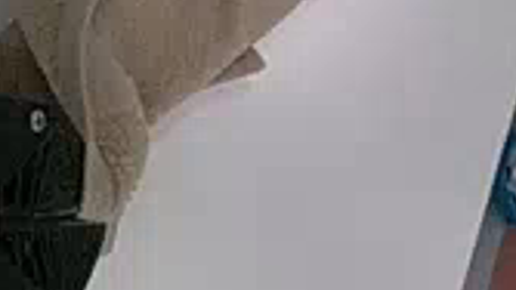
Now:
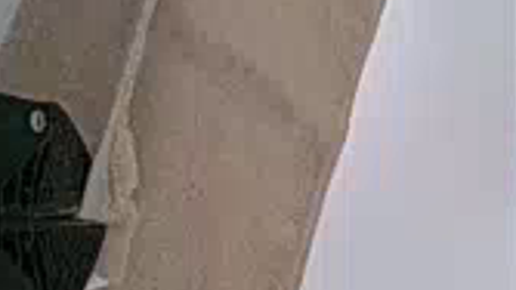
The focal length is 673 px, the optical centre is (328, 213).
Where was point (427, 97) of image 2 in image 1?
[403, 161]
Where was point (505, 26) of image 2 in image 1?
[503, 93]
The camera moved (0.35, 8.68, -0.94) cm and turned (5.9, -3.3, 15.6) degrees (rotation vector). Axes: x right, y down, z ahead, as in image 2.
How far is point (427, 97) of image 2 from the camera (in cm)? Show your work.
In image 1: (403, 161)
Lens distortion: small
Without the rotation = (403, 161) rotated by (-5.9, 3.3, -15.6) degrees = (434, 206)
Disparity in y = 206 - 97 = 109 px
Pixels from centre = 206 - 213 = -7 px
Depth = (focal length × move down - pixels from centre × move ahead) / disparity = (673 × 8.68 - (-7) × (-0.94)) / 109 = (5841.64 - 6.58) / 109 = 5835.06 / 109 = 53.5 cm
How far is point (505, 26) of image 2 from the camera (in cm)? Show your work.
In image 1: (503, 93)
Lens distortion: small
Without the rotation = (503, 93) rotated by (-5.9, 3.3, -15.6) degrees = (512, 114)
Disparity in y = 114 - 26 = 88 px
Pixels from centre = 114 - 213 = -99 px
Depth = (focal length × move down - pixels from centre × move ahead) / disparity = (673 × 8.68 - (-99) × (-0.94)) / 88 = (5841.64 - 93.06) / 88 = 5748.58 / 88 = 65.3 cm
